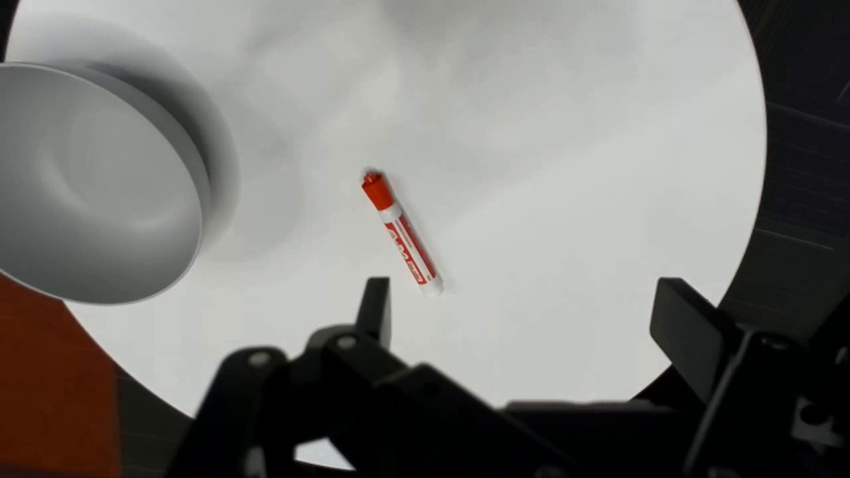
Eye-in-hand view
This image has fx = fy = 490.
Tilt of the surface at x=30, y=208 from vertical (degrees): 31
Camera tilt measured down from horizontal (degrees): 59
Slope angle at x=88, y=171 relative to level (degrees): 3
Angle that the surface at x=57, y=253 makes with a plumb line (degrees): 18
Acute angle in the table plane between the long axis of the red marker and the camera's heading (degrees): 25
